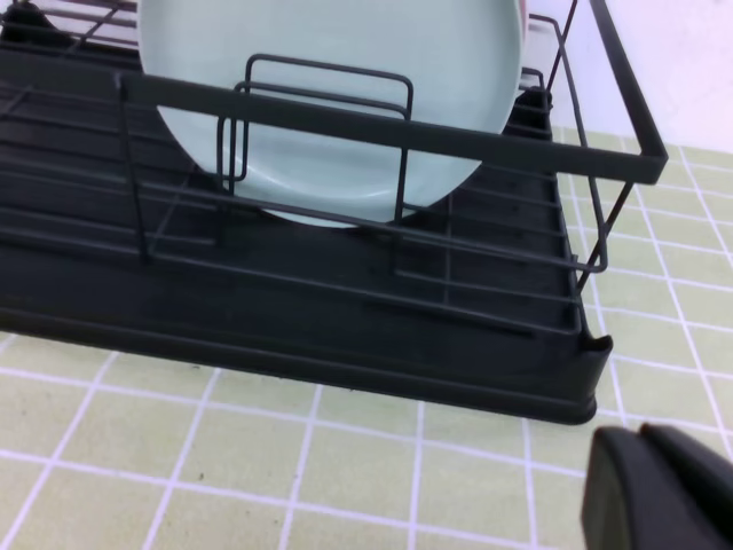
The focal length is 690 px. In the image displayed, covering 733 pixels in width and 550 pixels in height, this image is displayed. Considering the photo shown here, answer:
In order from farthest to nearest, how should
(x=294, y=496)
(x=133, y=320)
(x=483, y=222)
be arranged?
(x=483, y=222)
(x=133, y=320)
(x=294, y=496)

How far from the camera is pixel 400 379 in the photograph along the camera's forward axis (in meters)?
0.317

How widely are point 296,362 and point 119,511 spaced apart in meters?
0.097

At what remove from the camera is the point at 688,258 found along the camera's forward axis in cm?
44.2

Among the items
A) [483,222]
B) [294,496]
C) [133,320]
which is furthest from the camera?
[483,222]

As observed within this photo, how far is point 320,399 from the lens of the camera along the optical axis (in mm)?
312

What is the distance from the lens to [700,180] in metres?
0.523

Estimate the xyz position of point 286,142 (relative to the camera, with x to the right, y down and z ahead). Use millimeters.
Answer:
(-38, -85, 387)

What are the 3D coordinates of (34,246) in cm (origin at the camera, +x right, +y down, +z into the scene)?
(-15.9, -2.4, 34.8)

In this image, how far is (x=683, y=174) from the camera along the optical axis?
52.7cm

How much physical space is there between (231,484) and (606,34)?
288 millimetres

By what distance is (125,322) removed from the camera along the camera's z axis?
1.054 ft

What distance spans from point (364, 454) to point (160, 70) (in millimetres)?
221

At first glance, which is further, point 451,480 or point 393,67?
point 393,67

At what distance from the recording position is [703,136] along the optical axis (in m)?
0.558

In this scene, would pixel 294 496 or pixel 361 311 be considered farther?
pixel 361 311

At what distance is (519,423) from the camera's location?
0.319 m

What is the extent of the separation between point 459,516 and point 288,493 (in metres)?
0.069

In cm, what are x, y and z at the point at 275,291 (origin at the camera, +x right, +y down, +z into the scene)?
(-4.0, -0.2, 34.7)

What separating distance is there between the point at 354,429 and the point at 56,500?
119 mm

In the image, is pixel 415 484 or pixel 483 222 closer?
pixel 415 484

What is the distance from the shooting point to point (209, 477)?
27.5cm

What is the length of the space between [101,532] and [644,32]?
1.587 feet
